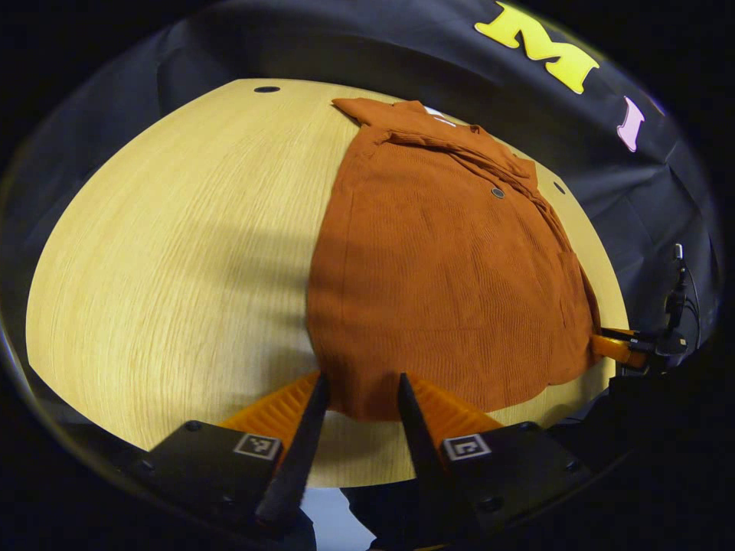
Is the separation between the rust-orange shirt at (439,268) and the camera under 100 millimetres?
A. Yes B. No
B
Of the pale wooden table at (186,252) and the point at (442,295), which is a longer way from the camera?
A. the pale wooden table at (186,252) B. the point at (442,295)
B
What distance separates the point at (402,339) from the camera?
A. 165 millimetres B. 354 millimetres
A
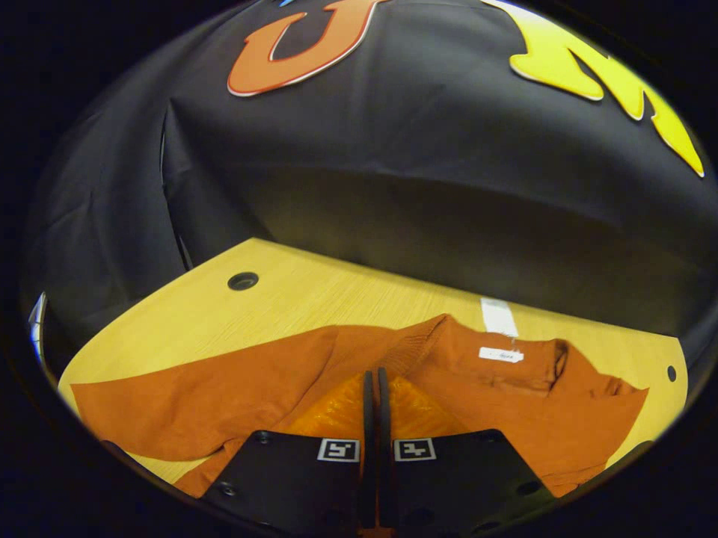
Is the separation between the white tape strip at (496,317) and the camera under 400 millimetres?
A. No B. Yes
B
Of the point at (276,159) and the orange long-sleeved garment at (539,403), which is a longer way from the camera?
A. the point at (276,159) B. the orange long-sleeved garment at (539,403)
A
What distance separates the point at (388,178) from the camera?
A. 530 millimetres B. 276 millimetres C. 1018 millimetres
B
